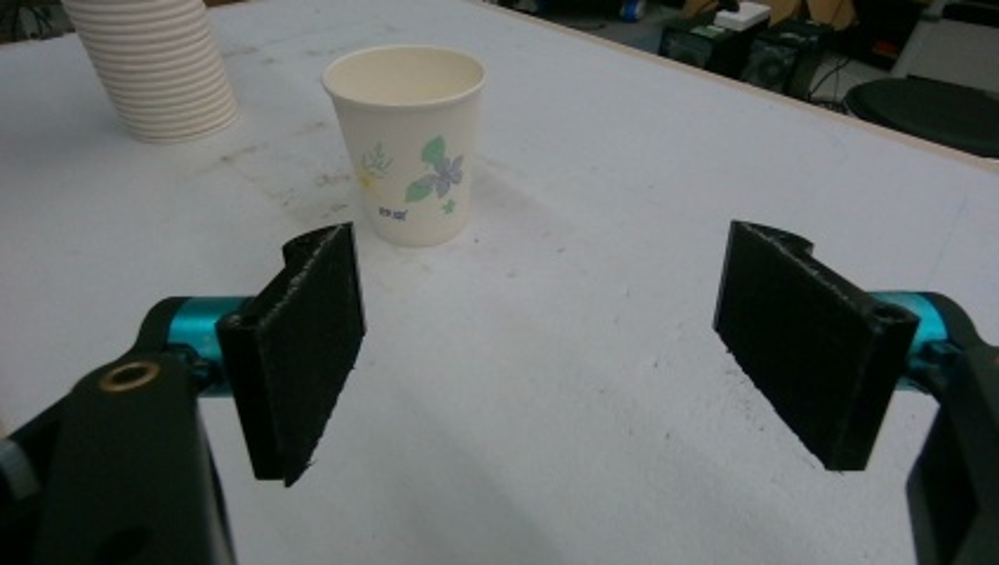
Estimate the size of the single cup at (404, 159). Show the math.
Real size ≈ 10.0 cm
Endpoints: (404, 45), (404, 246)
Size in pixels = 246 - 45 = 201 px
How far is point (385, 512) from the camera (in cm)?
16.6
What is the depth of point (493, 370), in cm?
20.9
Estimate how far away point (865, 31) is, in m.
2.241
